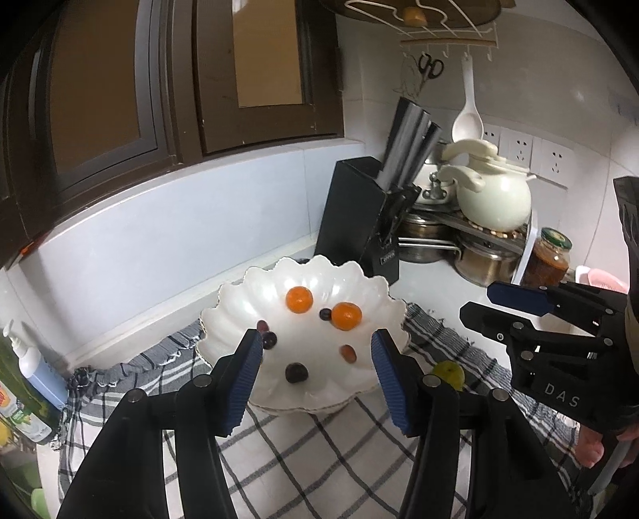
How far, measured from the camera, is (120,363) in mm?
293

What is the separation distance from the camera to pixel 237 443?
228mm

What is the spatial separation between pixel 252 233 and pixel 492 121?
0.597 m

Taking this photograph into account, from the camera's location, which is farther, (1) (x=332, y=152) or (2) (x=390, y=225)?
(1) (x=332, y=152)

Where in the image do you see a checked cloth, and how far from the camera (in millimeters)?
[312,451], 222 millimeters

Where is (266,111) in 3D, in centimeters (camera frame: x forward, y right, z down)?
(40.8, -10.1, -31.9)

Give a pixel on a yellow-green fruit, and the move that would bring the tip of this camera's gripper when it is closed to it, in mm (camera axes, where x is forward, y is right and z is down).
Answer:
(450, 373), offset (116, 162, 89)

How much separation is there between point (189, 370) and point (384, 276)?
1.204 ft

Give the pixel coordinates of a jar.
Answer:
(547, 260)

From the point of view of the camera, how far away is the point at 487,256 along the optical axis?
0.386 m

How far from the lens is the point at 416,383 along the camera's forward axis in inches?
2.97

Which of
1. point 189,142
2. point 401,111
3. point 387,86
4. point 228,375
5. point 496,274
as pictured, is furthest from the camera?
point 387,86

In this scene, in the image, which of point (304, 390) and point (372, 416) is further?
point (304, 390)

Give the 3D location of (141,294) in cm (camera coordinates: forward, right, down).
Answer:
(33.2, -29.0, 3.8)

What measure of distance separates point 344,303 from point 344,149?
0.347 m

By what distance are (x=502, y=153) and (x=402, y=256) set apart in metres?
0.362

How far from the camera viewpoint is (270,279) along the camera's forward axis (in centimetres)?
42.2

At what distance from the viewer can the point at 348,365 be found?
31.3 centimetres

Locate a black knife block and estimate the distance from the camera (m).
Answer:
(362, 216), 0.369 m

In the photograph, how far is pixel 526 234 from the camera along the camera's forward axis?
35.1 centimetres

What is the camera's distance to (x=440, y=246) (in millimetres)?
453

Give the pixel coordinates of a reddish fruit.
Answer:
(348, 352)

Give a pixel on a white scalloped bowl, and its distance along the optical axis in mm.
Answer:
[240,315], 376 mm
